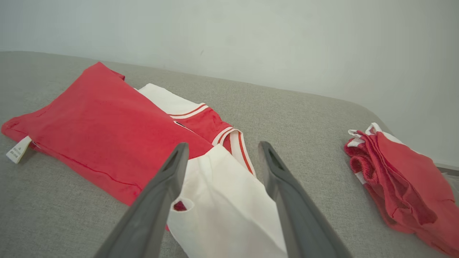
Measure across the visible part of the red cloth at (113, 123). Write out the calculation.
Real span ≈ 12.6 cm
Edges: (83, 177), (134, 89)
Span in the image = √((134 − 83)² + (177 − 89)²) = 102 px
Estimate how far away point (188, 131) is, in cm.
21.3
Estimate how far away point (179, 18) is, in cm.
46.7
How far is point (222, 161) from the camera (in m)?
0.164
